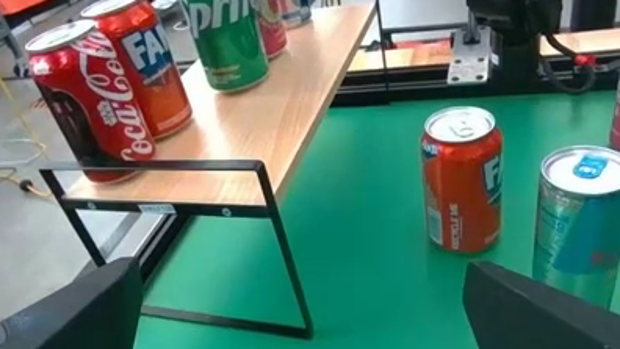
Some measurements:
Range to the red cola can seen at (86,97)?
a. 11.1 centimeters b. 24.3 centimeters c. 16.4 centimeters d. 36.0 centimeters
d

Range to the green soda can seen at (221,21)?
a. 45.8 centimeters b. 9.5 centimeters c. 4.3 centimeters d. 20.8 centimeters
a

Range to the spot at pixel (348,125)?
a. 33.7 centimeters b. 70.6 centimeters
b

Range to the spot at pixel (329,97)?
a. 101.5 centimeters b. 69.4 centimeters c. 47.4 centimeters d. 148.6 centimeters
c

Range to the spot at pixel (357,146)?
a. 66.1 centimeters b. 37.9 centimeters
a

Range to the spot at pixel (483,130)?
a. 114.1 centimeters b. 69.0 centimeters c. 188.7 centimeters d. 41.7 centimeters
d

